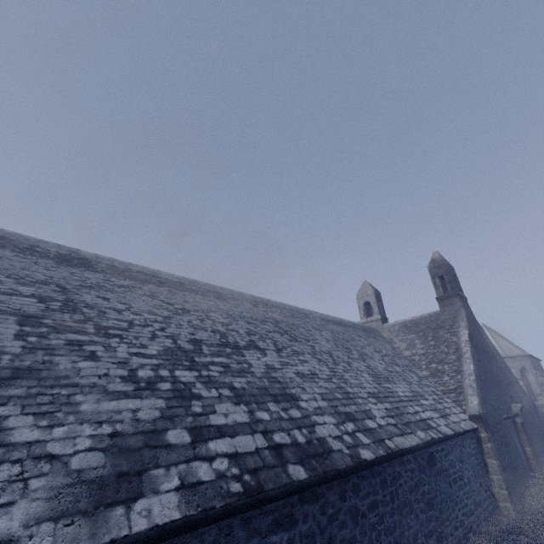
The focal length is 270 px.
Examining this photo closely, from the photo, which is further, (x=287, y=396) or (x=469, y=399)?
(x=469, y=399)

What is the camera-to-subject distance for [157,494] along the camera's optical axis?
3.12 meters

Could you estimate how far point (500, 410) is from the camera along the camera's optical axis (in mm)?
13141

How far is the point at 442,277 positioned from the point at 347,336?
29.6 ft

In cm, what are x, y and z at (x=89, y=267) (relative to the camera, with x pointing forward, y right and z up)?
(899, -603, 15)

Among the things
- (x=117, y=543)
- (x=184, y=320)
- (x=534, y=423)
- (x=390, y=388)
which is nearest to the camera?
(x=117, y=543)

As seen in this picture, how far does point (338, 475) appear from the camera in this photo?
476 centimetres

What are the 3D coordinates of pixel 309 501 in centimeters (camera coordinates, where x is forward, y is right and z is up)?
(439, 61, -369)

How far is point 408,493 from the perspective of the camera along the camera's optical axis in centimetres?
621

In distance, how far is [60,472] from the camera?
291cm

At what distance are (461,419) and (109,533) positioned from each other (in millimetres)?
11833

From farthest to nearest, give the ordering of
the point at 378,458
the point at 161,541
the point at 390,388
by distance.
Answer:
the point at 390,388 → the point at 378,458 → the point at 161,541

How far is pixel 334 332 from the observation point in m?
14.3

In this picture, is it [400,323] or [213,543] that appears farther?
[400,323]

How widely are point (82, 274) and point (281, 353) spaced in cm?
657

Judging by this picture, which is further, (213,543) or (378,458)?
(378,458)

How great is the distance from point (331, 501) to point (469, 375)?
10976 millimetres

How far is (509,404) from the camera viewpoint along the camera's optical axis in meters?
15.3

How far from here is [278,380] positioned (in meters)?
6.82

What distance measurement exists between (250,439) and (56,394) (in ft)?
9.71

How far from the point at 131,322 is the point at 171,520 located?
4.61 metres

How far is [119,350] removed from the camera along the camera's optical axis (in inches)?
211

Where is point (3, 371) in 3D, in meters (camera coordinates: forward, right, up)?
(3.83, -3.77, -1.39)
